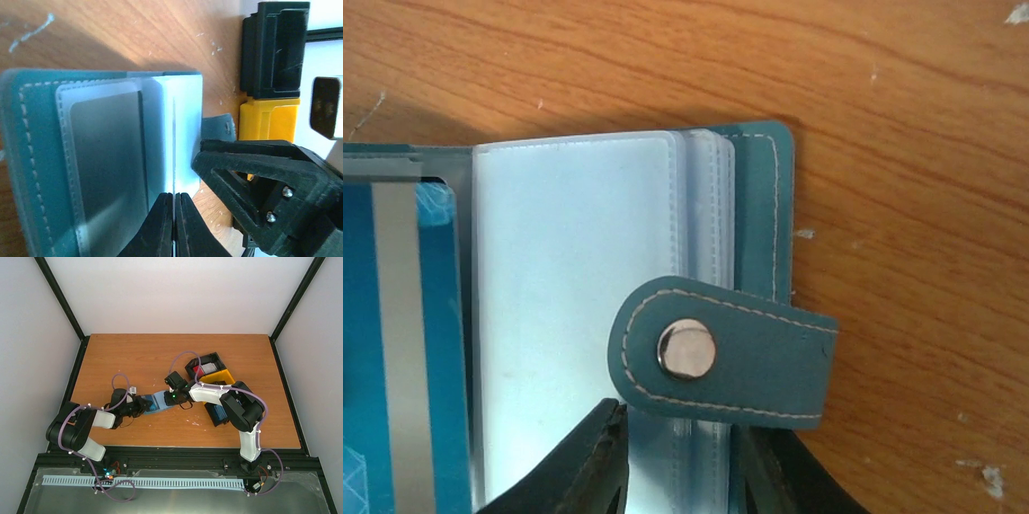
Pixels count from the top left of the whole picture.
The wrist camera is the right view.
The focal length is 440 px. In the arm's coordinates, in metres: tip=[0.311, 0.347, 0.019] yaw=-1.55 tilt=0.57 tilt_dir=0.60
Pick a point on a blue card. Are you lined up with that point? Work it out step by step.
Blue card: pixel (389, 361)
Going straight down, the gripper lands at: (688, 418)
Error right in the image ≈ -0.064 m
Error up in the image ≈ 0.013 m
Image right, in the arm's axes = (cos(yaw), sin(yaw)) = (cos(-1.55), sin(-1.55)) = (0.021, -1.000)
Image up, in the arm's axes = (-sin(yaw), cos(yaw)) = (1.000, 0.021)
Move = error right × image right + error up × image up = -0.064 × (0.021, -1.000) + 0.013 × (1.000, 0.021) = (0.012, 0.064) m
New position = tip + move = (0.311, 0.347) + (0.012, 0.064) = (0.323, 0.411) m
Length of the move = √(0.012² + 0.064²) = 0.065 m
Lined up (within 0.02 m)? 0.065 ≥ 0.02, so no
